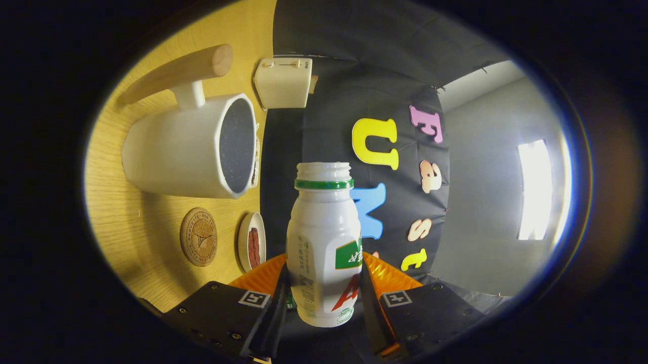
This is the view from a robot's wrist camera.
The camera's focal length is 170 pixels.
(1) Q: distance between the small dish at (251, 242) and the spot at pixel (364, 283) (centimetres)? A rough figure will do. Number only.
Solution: 39
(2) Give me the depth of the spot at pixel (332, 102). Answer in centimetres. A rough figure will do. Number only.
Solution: 69
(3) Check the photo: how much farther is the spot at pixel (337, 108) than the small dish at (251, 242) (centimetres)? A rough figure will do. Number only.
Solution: 31
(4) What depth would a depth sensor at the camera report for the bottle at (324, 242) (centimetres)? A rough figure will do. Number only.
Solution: 9
